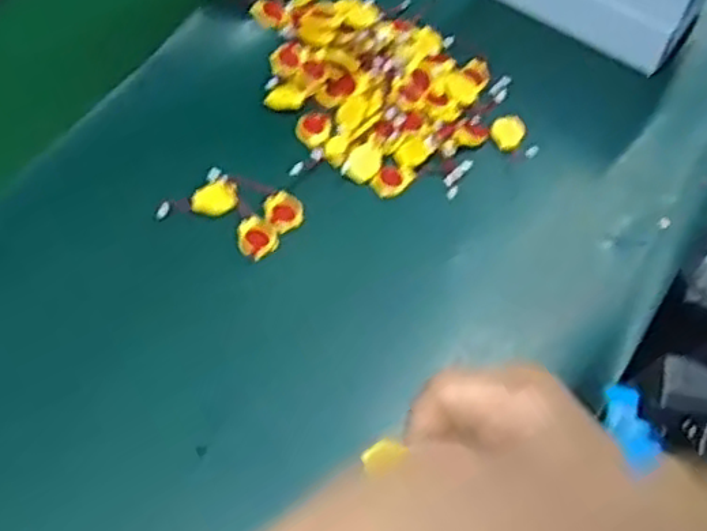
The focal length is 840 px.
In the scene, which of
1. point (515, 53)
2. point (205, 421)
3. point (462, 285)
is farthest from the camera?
point (515, 53)

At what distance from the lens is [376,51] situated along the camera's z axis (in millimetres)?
552

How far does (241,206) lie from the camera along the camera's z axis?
1.641 feet

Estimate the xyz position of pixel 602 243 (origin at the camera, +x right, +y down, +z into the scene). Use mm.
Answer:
(151, -14, 503)

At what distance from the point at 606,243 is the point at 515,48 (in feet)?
0.636

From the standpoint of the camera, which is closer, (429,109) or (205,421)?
(205,421)

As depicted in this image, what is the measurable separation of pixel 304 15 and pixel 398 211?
161mm

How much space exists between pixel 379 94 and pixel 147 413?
240 millimetres

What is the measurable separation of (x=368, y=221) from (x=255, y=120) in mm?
101

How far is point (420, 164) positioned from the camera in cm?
51.9

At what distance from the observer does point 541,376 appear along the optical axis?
395 mm

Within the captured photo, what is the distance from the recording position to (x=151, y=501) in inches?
17.30

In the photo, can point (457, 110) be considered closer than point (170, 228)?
No

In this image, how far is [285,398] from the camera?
459 millimetres

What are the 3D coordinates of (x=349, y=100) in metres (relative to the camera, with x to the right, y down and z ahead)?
(-0.002, -0.106, 0.535)

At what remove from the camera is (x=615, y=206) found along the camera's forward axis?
1.686ft

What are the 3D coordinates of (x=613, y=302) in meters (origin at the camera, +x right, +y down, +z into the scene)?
(0.151, 0.022, 0.482)

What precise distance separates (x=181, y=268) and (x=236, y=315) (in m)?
0.040

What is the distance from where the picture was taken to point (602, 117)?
61.7cm

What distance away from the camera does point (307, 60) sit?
0.546 meters

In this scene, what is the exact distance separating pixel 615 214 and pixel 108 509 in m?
0.334

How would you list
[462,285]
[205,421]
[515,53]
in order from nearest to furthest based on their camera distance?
[205,421]
[462,285]
[515,53]

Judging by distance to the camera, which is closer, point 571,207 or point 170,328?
point 170,328
